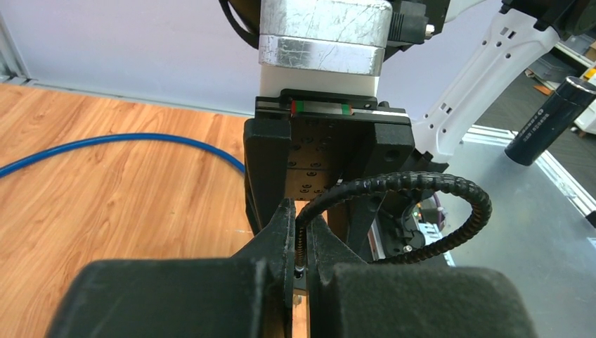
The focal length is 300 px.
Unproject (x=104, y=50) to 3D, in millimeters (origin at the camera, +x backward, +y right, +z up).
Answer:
(-632, -419, 256)

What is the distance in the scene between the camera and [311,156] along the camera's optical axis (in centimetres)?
17.4

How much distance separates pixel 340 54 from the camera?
3.79 inches

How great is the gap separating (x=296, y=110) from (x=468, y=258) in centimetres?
49.1

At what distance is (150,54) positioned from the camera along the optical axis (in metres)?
0.644

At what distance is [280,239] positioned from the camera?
0.316 feet

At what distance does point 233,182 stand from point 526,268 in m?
0.526

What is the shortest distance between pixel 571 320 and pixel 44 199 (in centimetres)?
80.5

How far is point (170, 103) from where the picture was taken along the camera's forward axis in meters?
0.690

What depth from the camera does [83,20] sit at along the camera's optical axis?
59.1 centimetres

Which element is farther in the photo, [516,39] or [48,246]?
[48,246]

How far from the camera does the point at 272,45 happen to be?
95 millimetres

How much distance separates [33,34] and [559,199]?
3.864 ft

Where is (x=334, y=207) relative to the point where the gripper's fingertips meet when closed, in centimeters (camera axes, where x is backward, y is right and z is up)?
(-4.7, 2.1, -0.4)

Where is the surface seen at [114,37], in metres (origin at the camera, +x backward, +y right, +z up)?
(-0.617, -0.389, 0.276)

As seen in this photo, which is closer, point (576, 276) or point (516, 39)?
point (516, 39)

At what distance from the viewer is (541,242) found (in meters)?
0.571

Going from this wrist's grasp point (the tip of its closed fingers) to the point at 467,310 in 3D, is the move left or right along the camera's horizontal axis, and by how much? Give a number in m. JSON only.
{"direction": "right", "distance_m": 0.018}

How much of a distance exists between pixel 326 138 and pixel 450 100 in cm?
31.1

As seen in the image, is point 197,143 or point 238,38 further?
point 238,38

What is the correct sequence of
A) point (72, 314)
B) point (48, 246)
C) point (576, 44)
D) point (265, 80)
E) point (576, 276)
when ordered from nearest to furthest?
1. point (72, 314)
2. point (265, 80)
3. point (48, 246)
4. point (576, 276)
5. point (576, 44)

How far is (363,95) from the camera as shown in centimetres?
15.5

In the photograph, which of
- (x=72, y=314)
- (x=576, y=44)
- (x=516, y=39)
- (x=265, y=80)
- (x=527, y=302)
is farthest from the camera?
(x=576, y=44)

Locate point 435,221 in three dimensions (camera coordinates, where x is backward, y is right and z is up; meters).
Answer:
(-0.552, 0.241, -0.090)

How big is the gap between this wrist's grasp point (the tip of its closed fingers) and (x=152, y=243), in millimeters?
344

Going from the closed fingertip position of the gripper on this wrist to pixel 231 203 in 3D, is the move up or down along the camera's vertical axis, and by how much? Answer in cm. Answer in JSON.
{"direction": "down", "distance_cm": 3.3}

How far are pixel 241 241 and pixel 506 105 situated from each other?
11.418 feet
